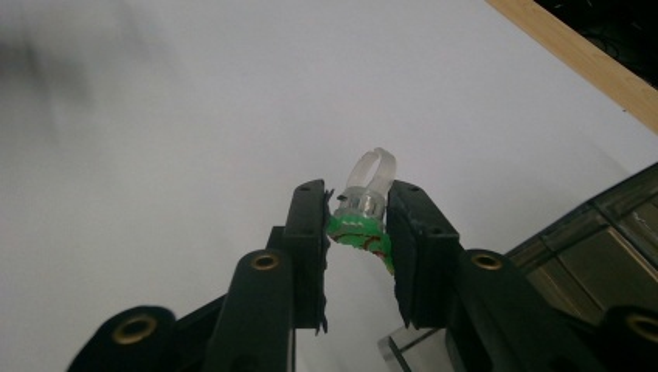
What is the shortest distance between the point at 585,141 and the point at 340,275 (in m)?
0.232

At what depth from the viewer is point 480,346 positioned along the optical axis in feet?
0.200

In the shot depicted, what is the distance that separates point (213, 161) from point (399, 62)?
7.42 inches

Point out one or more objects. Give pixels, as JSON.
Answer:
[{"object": "small toy ring", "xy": [365, 208]}]

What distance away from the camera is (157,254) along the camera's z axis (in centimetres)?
19.6

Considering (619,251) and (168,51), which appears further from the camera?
(168,51)

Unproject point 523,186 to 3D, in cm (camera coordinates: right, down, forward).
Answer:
(14.1, 0.1, 24.3)

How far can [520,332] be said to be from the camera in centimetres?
5.1

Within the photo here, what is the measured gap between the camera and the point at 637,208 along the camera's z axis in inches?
4.59

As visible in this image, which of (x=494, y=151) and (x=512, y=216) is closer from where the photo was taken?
(x=512, y=216)

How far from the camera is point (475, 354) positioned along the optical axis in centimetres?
6.2

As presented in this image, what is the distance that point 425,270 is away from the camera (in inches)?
2.88

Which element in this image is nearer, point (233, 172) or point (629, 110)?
point (233, 172)

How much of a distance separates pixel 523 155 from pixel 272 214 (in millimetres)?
196

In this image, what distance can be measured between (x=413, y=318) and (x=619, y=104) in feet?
1.131

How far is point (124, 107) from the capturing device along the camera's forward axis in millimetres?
252

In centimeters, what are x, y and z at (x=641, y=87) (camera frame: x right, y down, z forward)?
(30.1, -9.4, 32.2)

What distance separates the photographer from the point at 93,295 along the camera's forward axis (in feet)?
0.595
